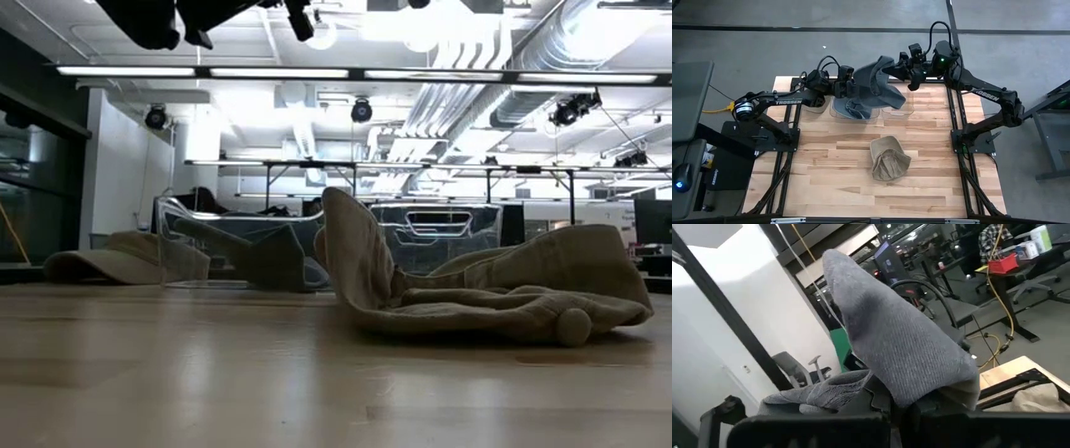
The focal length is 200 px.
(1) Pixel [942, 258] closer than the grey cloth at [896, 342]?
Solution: No
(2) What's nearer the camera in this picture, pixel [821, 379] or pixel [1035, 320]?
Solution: Pixel [1035, 320]
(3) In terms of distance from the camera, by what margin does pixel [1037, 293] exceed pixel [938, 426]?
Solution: 2.91 m
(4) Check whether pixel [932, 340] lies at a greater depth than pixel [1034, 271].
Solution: No
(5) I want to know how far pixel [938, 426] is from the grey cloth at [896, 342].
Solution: 0.04 m
